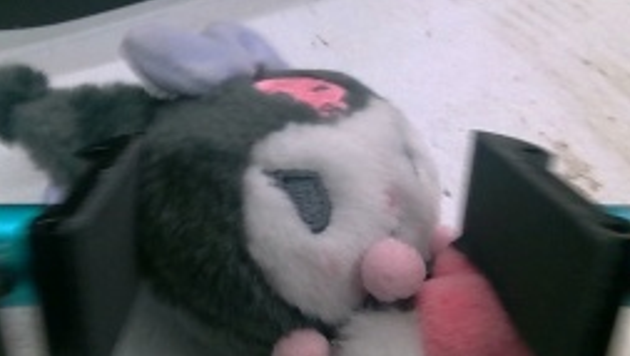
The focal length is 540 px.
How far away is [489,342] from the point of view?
84 mm

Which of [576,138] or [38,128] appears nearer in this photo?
[38,128]

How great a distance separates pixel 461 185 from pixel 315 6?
0.091 meters

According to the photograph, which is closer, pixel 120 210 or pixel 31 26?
pixel 120 210

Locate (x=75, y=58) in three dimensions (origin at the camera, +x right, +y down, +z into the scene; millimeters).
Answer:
(-76, -38, 165)

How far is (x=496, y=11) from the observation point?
239 millimetres

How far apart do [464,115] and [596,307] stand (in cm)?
12.9

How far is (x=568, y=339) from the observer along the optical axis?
74 millimetres

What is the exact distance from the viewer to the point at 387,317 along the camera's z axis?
90 millimetres

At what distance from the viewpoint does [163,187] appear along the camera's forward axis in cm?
9.4

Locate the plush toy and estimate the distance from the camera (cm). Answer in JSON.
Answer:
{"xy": [280, 230], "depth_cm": 8.9}

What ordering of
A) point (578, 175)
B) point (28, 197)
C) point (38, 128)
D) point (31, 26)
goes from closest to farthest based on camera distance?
1. point (38, 128)
2. point (28, 197)
3. point (31, 26)
4. point (578, 175)

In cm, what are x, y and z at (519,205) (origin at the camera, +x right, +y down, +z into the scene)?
(3.1, 0.4, 8.6)

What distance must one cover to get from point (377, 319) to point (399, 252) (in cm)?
1.2

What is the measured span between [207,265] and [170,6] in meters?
0.130

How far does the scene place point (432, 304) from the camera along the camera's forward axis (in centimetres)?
8.9

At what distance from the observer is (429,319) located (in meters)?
0.088

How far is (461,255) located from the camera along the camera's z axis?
0.330 feet
